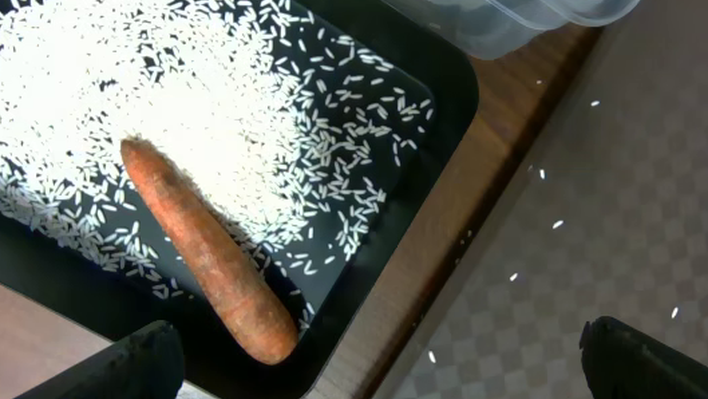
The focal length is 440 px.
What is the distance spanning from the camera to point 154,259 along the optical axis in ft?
0.74

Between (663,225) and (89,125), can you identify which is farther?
(663,225)

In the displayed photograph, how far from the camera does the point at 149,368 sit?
88 millimetres

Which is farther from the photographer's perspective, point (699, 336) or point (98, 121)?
point (699, 336)

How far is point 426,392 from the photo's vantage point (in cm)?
23.8

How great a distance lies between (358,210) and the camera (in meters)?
0.23

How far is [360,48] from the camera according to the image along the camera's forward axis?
8.99 inches

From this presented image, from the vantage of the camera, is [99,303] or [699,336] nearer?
[99,303]

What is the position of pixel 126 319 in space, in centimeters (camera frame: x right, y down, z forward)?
(-10.5, 5.5, 20.7)

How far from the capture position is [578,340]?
0.24 m

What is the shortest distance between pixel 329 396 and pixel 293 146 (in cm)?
13.5

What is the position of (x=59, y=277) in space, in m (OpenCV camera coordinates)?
(-0.136, 0.036, 0.209)

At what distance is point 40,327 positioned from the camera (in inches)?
8.91

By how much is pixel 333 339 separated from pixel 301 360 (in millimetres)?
24

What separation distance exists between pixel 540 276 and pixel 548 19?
5.63 inches

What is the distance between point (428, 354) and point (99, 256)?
0.18m

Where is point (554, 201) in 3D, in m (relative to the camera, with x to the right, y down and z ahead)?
(0.113, 0.001, 0.239)

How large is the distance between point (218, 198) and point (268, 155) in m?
0.03

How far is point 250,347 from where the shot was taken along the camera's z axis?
8.12 inches

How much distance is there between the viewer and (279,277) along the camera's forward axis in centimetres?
23.0

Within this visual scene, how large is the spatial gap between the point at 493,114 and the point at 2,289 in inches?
10.55
